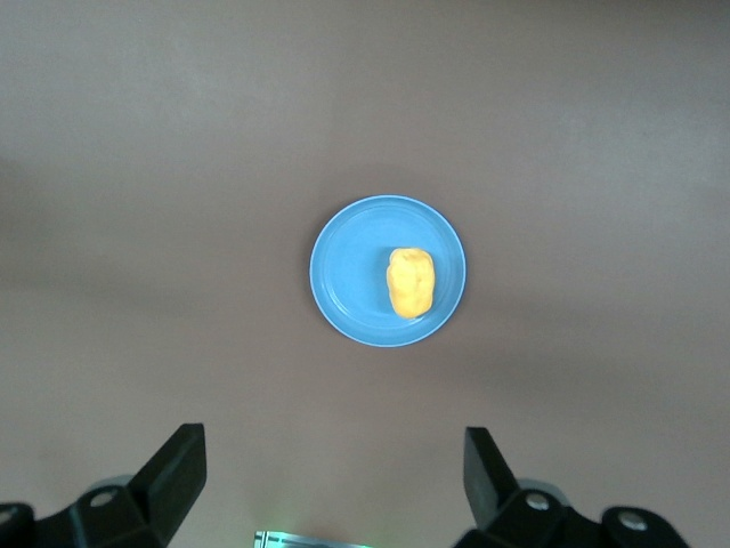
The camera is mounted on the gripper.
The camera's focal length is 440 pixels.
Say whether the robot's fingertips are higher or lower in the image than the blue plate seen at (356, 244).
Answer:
Lower.
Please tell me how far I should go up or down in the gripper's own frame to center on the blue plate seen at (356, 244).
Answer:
5.2 cm up.
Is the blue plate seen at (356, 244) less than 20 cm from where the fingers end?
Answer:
Nope.
